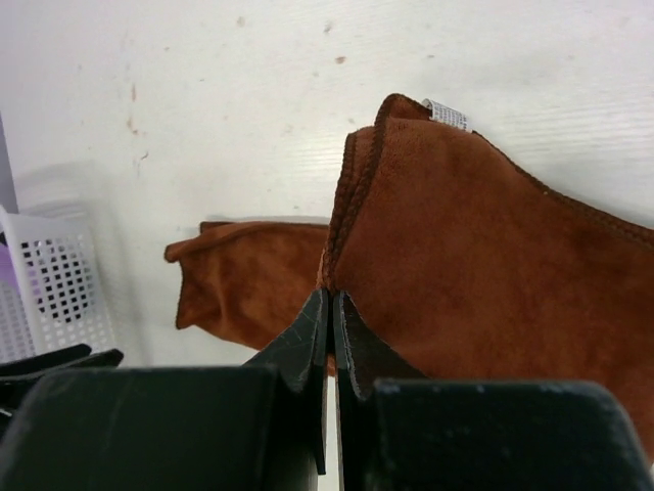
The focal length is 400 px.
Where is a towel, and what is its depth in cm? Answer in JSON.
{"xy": [248, 273], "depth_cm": 38.2}
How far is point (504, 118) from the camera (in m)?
0.261
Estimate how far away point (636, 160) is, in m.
0.232
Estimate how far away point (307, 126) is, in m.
0.333
